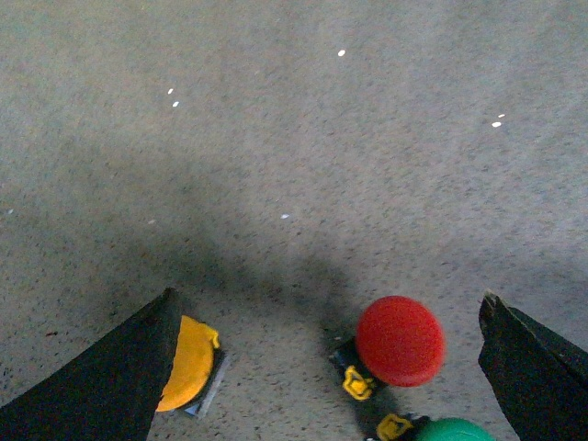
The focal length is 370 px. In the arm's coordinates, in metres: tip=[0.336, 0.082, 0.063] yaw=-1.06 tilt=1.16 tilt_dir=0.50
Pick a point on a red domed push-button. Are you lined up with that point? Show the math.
Red domed push-button: at (399, 337)
Where the gripper would land, going straight down: (292, 402)
Error right in the image ≈ 0.039 m
Error up in the image ≈ 0.011 m
Image right, in the arm's axes = (cos(yaw), sin(yaw)) = (cos(-1.06), sin(-1.06)) = (0.489, -0.872)
Image up, in the arm's axes = (-sin(yaw), cos(yaw)) = (0.872, 0.489)
Move = error right · image right + error up · image up = 0.039 · (0.489, -0.872) + 0.011 · (0.872, 0.489) = (0.029, -0.029) m
Goal = tip + move = (0.336, 0.082) + (0.029, -0.029) = (0.365, 0.053) m
Length of the move = √(0.029² + (-0.029)²) = 0.041 m
Lined up (within 0.02 m)? 0.041 ≥ 0.02, so no
